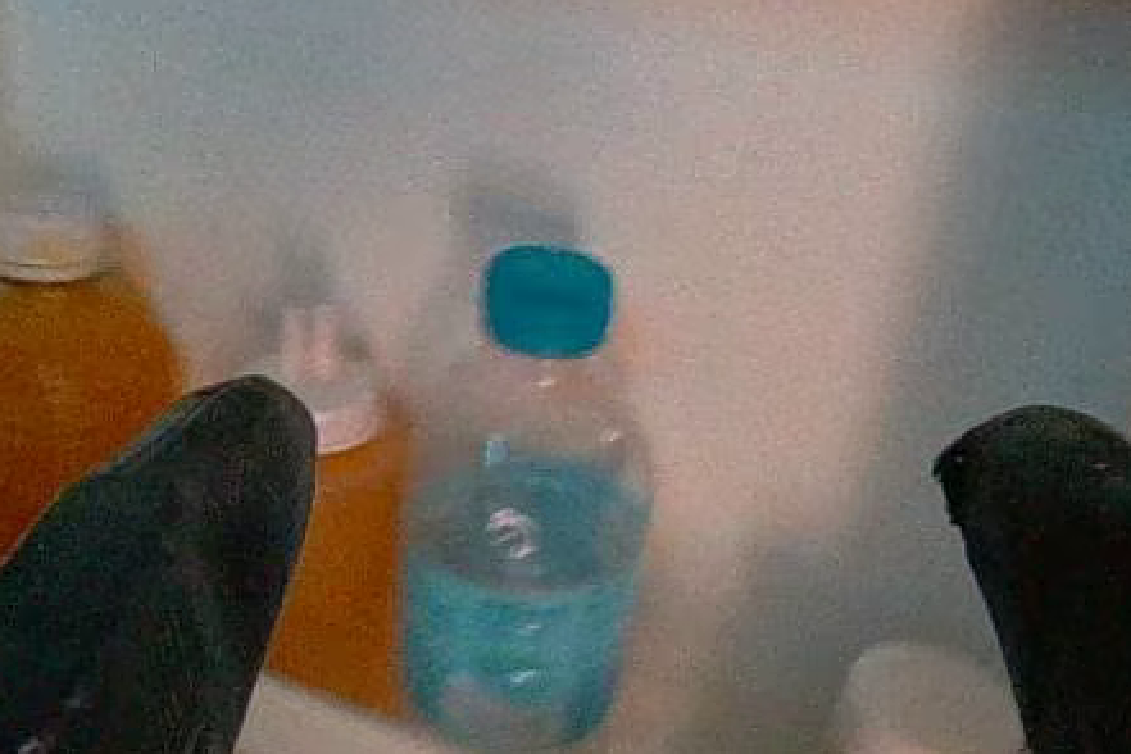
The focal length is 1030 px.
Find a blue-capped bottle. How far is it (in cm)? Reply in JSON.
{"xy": [527, 527], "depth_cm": 23.1}
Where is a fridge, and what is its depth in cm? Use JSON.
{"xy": [942, 103], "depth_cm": 21.8}
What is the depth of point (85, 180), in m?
0.281
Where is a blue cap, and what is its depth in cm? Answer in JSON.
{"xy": [547, 296], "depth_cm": 22.8}
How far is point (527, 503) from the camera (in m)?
0.230
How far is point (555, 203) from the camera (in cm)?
24.5
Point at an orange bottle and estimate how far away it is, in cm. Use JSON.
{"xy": [65, 368], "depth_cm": 26.9}
